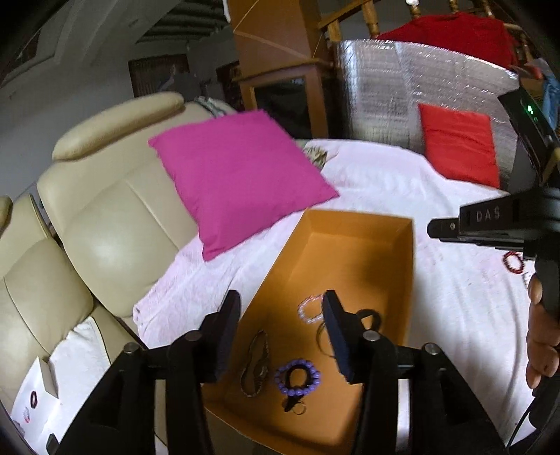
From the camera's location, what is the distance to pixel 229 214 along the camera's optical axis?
1.451ft

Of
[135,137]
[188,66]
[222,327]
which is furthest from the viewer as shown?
[188,66]

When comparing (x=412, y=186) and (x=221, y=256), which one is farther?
(x=412, y=186)

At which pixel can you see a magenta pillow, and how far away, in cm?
[238, 175], 46.3 cm

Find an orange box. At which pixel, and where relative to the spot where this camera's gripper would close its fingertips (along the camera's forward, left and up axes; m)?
(350, 231), offset (0.259, -0.133, 0.051)

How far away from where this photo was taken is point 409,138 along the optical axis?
863 millimetres

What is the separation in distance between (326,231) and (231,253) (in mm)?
203

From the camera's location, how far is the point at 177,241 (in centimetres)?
46.9

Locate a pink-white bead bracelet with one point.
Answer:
(308, 313)

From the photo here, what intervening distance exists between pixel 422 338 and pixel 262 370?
222mm

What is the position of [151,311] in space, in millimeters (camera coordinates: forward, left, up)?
(373, 268, -148)

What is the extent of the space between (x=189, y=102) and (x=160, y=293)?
80.4 centimetres

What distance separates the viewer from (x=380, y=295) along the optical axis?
292 mm

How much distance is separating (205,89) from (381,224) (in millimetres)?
4897

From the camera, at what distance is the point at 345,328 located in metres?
0.085

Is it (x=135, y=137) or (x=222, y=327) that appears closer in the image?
(x=222, y=327)

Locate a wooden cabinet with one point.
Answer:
(280, 70)

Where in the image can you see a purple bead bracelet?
(298, 376)

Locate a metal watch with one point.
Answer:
(257, 361)

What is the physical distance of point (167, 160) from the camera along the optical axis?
444 millimetres

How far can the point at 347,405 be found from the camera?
0.190 m

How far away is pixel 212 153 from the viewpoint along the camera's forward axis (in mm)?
458

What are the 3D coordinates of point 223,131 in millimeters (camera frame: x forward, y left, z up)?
(488, 144, 280)
